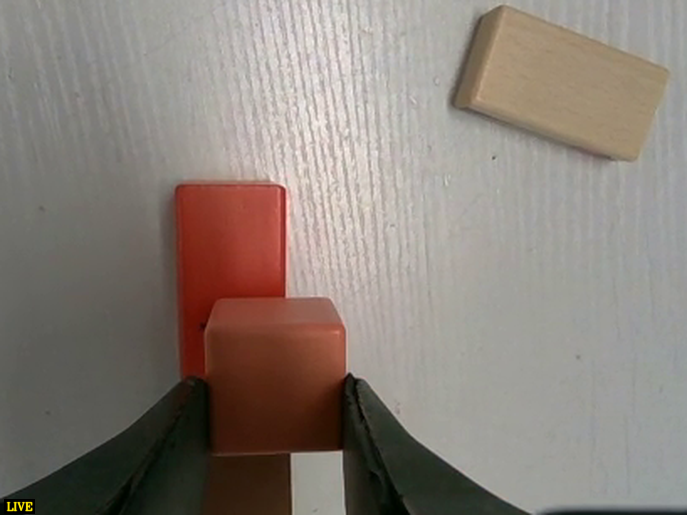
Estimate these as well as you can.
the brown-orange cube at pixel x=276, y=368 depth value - 14 cm
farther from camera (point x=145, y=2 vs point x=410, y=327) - point x=410, y=327
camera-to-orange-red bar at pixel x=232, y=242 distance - 18 cm
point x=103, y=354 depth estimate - 20 cm
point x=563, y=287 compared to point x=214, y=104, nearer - point x=214, y=104
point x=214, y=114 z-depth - 20 cm
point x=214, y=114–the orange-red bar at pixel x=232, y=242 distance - 5 cm
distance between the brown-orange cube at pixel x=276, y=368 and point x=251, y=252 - 5 cm
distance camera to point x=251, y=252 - 18 cm
